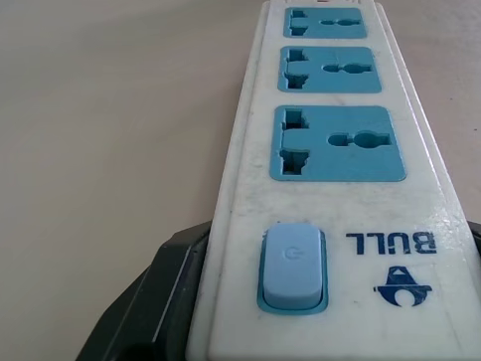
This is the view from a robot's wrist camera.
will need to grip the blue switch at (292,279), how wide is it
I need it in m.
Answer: 0.012 metres
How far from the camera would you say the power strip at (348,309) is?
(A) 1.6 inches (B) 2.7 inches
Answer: B
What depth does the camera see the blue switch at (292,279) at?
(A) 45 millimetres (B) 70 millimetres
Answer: B
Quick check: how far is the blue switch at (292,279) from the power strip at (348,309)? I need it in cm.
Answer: 1.1 centimetres
